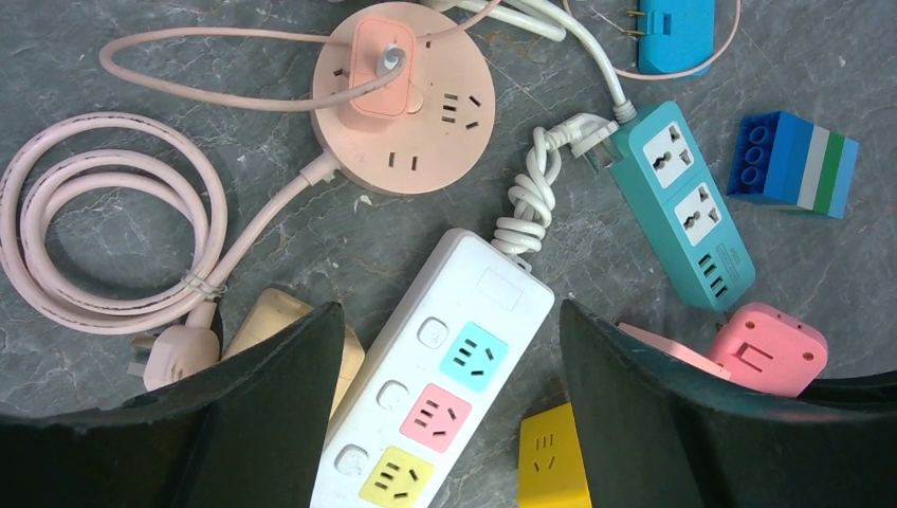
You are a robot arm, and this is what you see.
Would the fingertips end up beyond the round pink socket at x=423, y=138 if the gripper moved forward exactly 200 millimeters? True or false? true
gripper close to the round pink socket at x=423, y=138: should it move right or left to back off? right
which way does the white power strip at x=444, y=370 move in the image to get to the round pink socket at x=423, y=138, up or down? up
